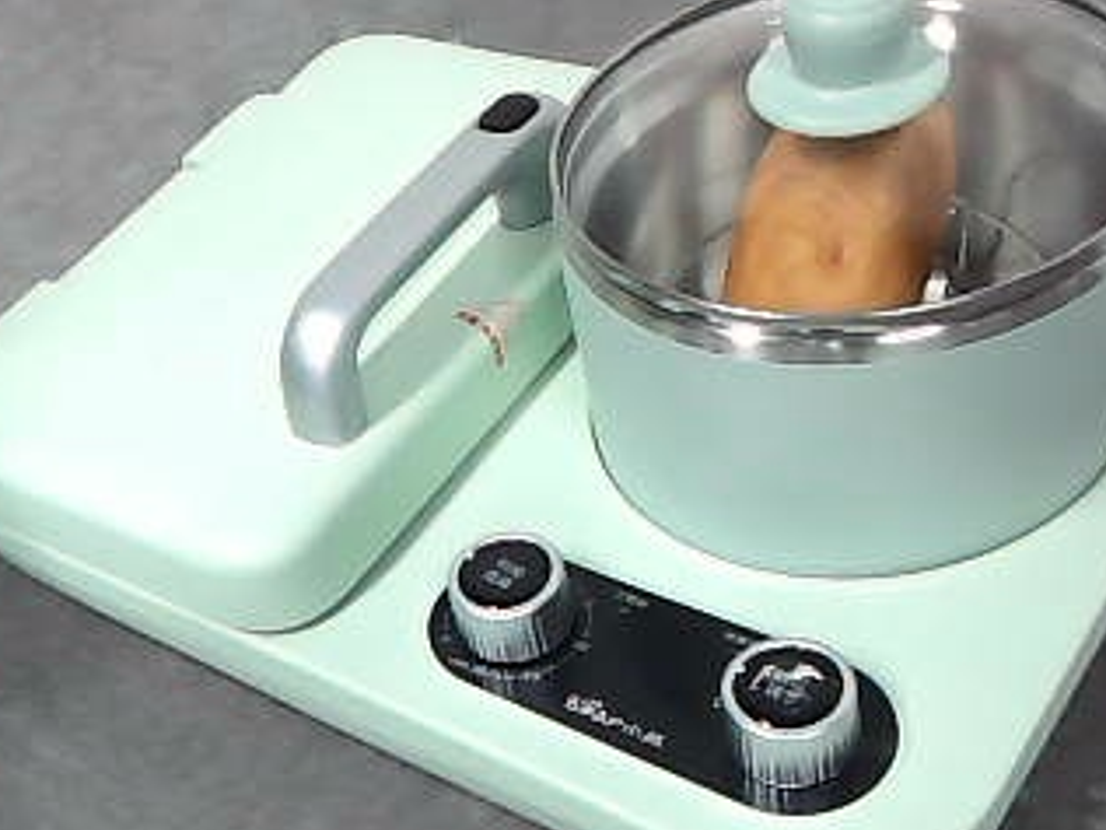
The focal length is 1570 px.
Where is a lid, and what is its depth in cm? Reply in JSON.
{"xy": [110, 429], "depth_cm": 49.5}
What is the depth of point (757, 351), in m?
0.38
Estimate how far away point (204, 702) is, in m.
0.53
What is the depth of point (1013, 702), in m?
0.40
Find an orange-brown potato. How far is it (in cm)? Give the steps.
Location: (841, 222)
Edges: (740, 206), (946, 206)
Span in the image = 946 − 740 = 206 px
Actual span ≈ 5.4 cm
Distance from the camera = focal length × actual span ÷ span in the image = 1570 × 5.4 ÷ 206 = 41.2 cm
